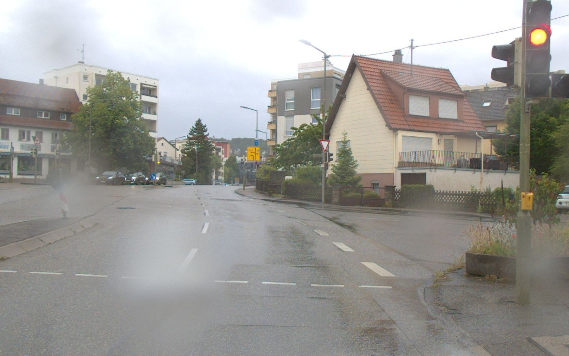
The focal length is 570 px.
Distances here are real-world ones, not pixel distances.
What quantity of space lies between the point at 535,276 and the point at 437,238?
689 cm

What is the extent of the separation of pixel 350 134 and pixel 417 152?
17.2ft

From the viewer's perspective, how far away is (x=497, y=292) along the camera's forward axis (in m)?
7.23

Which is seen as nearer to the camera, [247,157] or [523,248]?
[523,248]

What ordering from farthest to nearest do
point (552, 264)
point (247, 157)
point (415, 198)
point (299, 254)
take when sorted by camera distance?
point (247, 157), point (415, 198), point (299, 254), point (552, 264)

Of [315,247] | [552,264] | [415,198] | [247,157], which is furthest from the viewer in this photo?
[247,157]

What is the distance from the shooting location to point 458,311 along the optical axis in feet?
21.5

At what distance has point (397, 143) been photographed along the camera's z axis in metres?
33.9

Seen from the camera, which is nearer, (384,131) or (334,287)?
(334,287)

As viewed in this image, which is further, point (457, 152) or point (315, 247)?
point (457, 152)

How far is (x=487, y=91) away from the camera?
59734 millimetres

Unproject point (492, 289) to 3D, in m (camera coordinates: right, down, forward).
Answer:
(2.73, 1.39, 7.39)

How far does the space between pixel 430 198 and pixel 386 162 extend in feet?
15.5

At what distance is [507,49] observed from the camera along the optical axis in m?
6.79

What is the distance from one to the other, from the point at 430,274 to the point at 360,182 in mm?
27692

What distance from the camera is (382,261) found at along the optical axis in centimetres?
1053

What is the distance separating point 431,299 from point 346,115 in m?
31.8

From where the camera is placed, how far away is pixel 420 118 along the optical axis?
116 feet

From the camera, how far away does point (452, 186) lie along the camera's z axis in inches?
1249

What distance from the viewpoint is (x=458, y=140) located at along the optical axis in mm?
36252

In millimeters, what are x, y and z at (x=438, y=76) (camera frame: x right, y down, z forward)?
(10782, -6766, 39561)

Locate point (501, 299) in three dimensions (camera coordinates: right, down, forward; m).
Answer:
(2.67, 1.42, 6.92)

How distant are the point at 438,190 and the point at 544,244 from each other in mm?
23498
